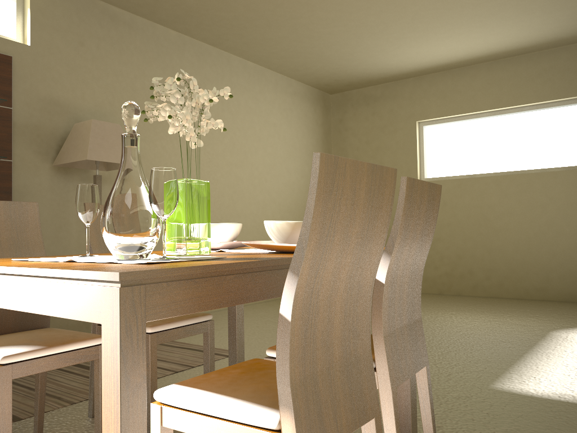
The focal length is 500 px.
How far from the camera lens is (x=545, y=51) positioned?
5.99 meters

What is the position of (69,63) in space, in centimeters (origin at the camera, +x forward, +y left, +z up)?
(426, 187, 130)

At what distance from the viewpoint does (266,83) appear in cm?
645

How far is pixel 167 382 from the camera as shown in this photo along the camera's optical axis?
9.58 ft

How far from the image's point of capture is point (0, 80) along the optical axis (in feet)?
12.4

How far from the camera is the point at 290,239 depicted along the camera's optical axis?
5.45 ft

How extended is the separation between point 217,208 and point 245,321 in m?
1.38

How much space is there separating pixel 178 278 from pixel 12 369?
0.99 m

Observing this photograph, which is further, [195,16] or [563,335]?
[195,16]

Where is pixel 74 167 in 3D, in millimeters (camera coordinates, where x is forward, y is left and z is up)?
(4197, 1801, 414)

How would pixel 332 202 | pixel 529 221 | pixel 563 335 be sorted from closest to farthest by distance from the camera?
pixel 332 202
pixel 563 335
pixel 529 221

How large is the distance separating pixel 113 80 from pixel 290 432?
14.1ft

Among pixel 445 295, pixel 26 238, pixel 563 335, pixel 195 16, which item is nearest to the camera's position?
pixel 26 238

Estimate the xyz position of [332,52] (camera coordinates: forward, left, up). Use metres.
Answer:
(5.93, -0.52, 1.95)

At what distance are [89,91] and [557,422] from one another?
4192 mm

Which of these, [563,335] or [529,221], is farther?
[529,221]

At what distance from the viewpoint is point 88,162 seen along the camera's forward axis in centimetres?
429

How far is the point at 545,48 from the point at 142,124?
474 cm

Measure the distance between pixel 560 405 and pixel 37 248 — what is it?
100 inches

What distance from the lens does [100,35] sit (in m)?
4.51

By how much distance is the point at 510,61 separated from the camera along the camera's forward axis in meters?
6.21

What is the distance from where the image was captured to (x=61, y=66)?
4.21 m

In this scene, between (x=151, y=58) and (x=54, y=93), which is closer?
(x=54, y=93)
